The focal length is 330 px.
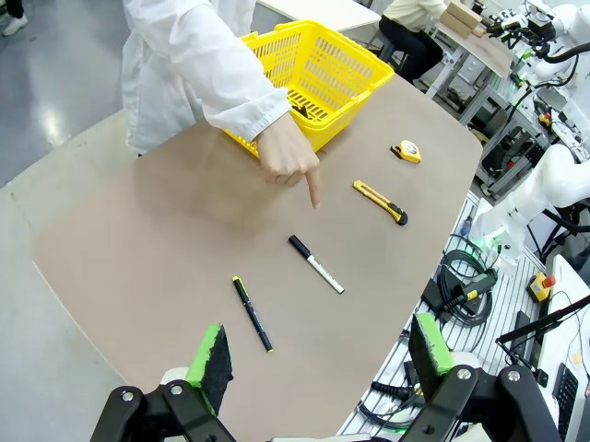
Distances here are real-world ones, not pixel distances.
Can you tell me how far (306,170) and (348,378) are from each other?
1.122 ft

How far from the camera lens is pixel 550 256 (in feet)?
7.114

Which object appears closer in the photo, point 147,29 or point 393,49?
point 147,29

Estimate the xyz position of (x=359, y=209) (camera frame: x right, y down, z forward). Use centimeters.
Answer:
(12.4, -6.2, 70.0)

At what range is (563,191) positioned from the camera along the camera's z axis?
2.314 ft

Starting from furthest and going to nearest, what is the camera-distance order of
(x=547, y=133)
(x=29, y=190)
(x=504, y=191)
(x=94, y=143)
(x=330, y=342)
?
(x=504, y=191), (x=547, y=133), (x=94, y=143), (x=29, y=190), (x=330, y=342)

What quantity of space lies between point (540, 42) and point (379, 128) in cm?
55.4

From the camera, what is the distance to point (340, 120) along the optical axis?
2.089 feet

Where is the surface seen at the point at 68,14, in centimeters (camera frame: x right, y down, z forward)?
(-228.4, -220.4, 213.3)

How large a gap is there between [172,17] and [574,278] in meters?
1.495

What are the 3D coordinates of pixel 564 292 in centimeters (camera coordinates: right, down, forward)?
(95.0, 19.5, 92.4)

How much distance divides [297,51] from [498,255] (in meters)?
0.850

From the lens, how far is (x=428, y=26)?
1898mm

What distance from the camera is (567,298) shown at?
91.3cm

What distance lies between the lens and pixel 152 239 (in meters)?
0.529

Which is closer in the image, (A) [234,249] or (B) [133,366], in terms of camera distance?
(B) [133,366]

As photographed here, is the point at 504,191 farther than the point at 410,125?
Yes

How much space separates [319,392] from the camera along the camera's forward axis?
49.4cm

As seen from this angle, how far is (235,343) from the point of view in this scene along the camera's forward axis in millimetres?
494

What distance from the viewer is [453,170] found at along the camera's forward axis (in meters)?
0.888

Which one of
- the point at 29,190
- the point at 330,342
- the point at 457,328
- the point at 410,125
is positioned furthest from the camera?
the point at 29,190

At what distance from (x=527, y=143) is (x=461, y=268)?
2.474m

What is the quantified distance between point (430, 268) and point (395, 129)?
428 millimetres
